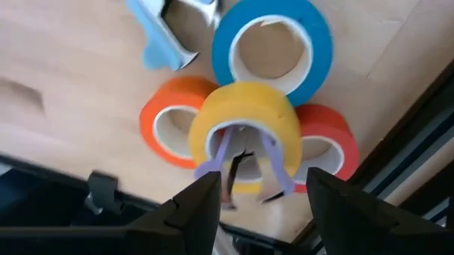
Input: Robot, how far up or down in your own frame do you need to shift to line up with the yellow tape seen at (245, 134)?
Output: Up: 12 mm.
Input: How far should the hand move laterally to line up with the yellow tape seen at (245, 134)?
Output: Left: 8 mm.
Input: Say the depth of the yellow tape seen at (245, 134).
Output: Around 127 mm.
